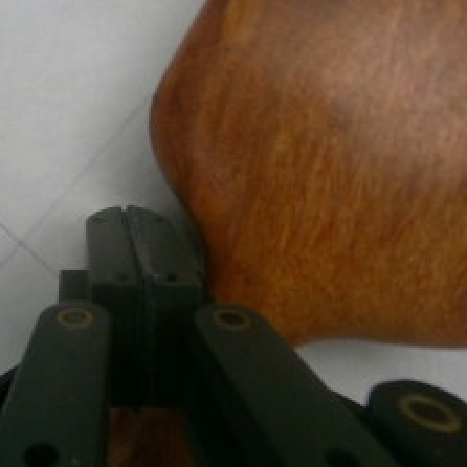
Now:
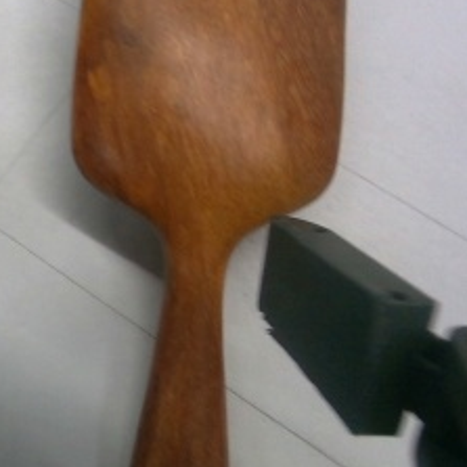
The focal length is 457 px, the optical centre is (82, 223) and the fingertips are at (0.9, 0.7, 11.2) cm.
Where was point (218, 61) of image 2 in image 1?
[451, 65]
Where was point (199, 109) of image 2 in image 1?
[370, 126]
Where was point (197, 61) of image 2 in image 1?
[414, 50]
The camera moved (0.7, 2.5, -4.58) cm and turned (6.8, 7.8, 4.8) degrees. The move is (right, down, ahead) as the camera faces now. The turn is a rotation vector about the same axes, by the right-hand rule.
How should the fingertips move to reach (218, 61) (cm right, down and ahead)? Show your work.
In image 1: (451, 65)
Lens distortion: small
Without the rotation = (451, 65) rotated by (-6.8, -7.8, -4.8) degrees = (338, 111)
Shift in x = 338 - 218 = 120 px
Pixels from centre = 338 - 82 = 256 px
Depth = (focal length * move right - pixels from centre * move ahead) / shift = (457 * 0.7 - 256 * (-4.58)) / 120 = (319.9 - (-1172.48)) / 120 = 1492.38 / 120 = 12.4 cm
Right of the camera = (x - centre x) * depth / focal length = (218 - 82) * 12.4 / 457 = 3.7 cm
Down from the camera = (y - centre y) * depth / focal length = (61 - 223) * 12.4 / 457 = -4.4 cm
Offset = (right, down, depth) - fingertips = (3.7, -4.4, 12.4) - (0.9, 0.7, 11.2) = (2.8, -5.1, 1.2) cm
Between the fingers? no
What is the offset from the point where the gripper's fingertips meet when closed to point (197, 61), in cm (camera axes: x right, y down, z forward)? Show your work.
In image 1: (414, 50)
Lens distortion: small
Without the rotation = (414, 50) rotated by (-6.8, -7.8, -4.8) degrees = (306, 99)
Shift in x = 306 - 197 = 109 px
Pixels from centre = 306 - 82 = 224 px
Depth = (focal length * move right - pixels from centre * move ahead) / shift = (457 * 0.7 - 224 * (-4.58)) / 109 = (319.9 - (-1025.92)) / 109 = 1345.82 / 109 = 12.3 cm
Right of the camera = (x - centre x) * depth / focal length = (197 - 82) * 12.3 / 457 = 3.1 cm
Down from the camera = (y - centre y) * depth / focal length = (61 - 223) * 12.3 / 457 = -4.4 cm
Offset = (right, down, depth) - fingertips = (3.1, -4.4, 12.3) - (0.9, 0.7, 11.2) = (2.2, -5.1, 1.1) cm
Between the fingers? no
